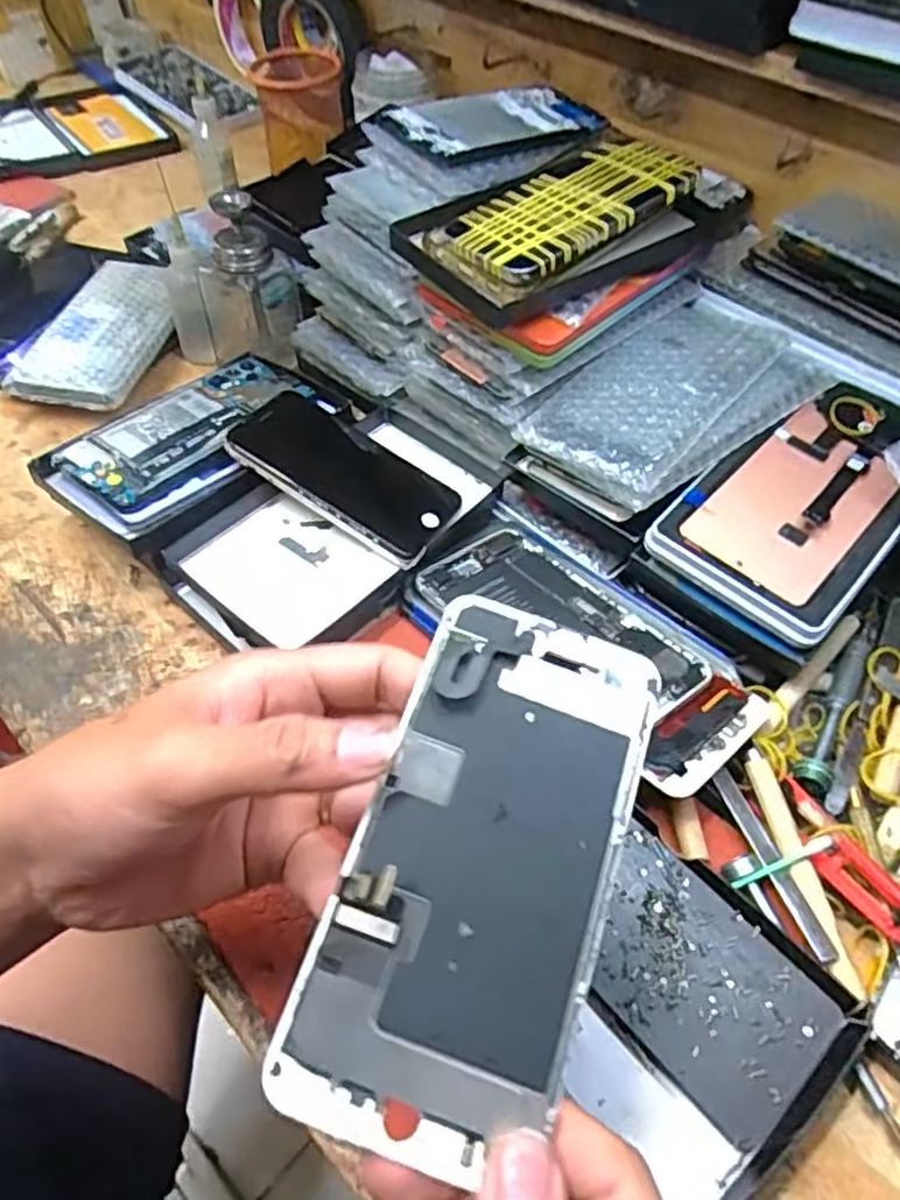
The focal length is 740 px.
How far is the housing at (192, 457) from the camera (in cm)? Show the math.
Opposite edges: (66, 508), (317, 385)
Physical size: about 17.4 cm
Apparent size = sqrt((317 - 66)^2 + (508 - 385)^2) = 280 px
Depth = focal length * physical size / apparent size = 740 * 17.4 / 280 = 46.0 cm
